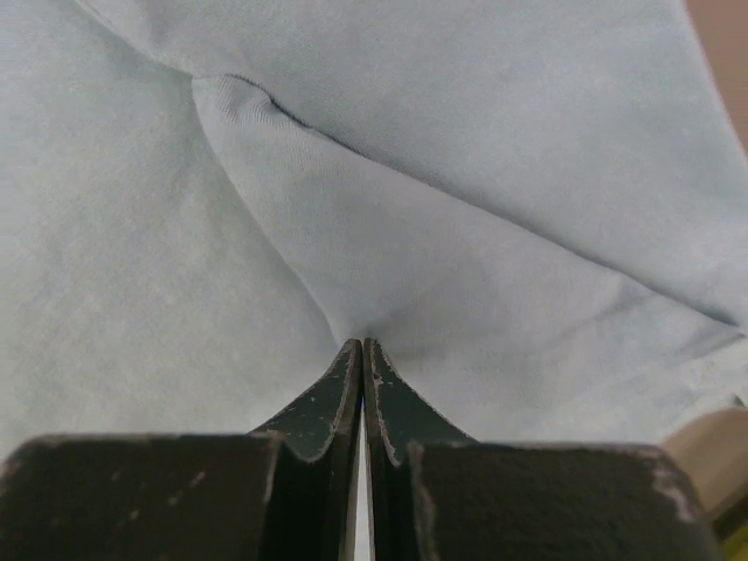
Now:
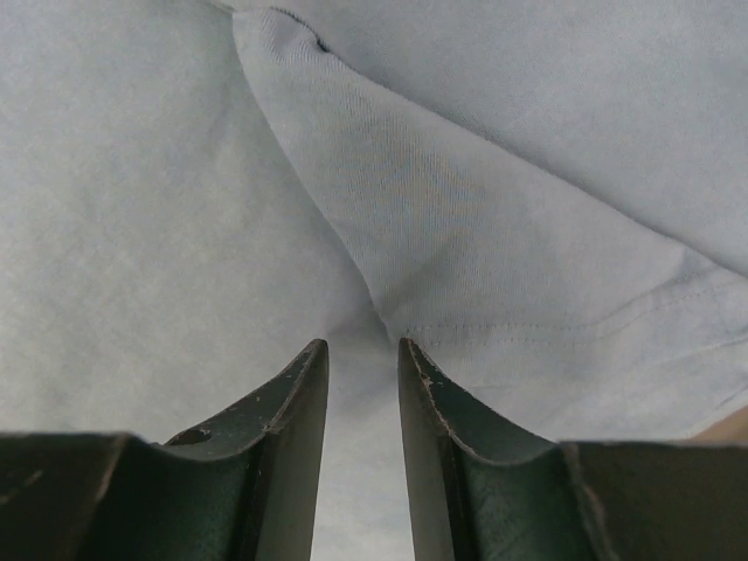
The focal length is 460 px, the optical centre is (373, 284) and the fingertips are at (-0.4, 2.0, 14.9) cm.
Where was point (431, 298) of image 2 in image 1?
[387, 331]
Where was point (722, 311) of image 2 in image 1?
[661, 336]
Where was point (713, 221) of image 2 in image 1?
[648, 251]
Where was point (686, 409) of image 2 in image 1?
[636, 427]
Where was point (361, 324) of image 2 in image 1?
[323, 357]
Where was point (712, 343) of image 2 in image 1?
[652, 364]
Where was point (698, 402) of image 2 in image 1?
[646, 420]
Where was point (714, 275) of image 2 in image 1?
[652, 302]
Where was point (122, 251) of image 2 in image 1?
[89, 295]
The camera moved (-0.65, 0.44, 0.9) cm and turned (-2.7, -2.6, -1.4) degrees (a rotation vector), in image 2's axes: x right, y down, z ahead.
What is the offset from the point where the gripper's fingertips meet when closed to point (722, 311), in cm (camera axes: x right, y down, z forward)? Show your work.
Same point in image 1: (661, 336)
Lens distortion: small
Corrected for the turn = (661, 336) rotated by (2.7, 2.6, 1.4) degrees = (688, 323)
Shift in x = 688 - 722 = -34 px
Pixels from centre = 688 - 373 = 315 px
Depth = (focal length * move right - pixels from centre * move ahead) / shift = (460 * (-0.65) - 315 * 0.9) / (-34) = (-299 - 283.5) / (-34) = -582.5 / (-34) = 17.1 cm
Right of the camera: about 13.2 cm
Down from the camera: about 1.0 cm
Offset = (right, down, depth) - fingertips = (13.2, 1.0, 17.1) - (-0.4, 2.0, 14.9) = (13.6, -1.0, 2.2) cm
Would the fingertips close on that exact spot? no
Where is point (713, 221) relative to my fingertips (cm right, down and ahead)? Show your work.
Same point in image 1: (648, 251)
Lens distortion: small
Corrected for the turn = (648, 251) rotated by (2.7, 2.6, 1.4) degrees = (679, 235)
Shift in x = 679 - 713 = -34 px
Pixels from centre = 679 - 373 = 306 px
Depth = (focal length * move right - pixels from centre * move ahead) / shift = (460 * (-0.65) - 306 * 0.9) / (-34) = (-299 - 275.4) / (-34) = -574.4 / (-34) = 16.9 cm
Right of the camera: about 12.7 cm
Down from the camera: about -2.4 cm
Offset = (right, down, depth) - fingertips = (12.7, -2.4, 16.9) - (-0.4, 2.0, 14.9) = (13.1, -4.4, 2.0) cm
Would the fingertips close on that exact spot? no
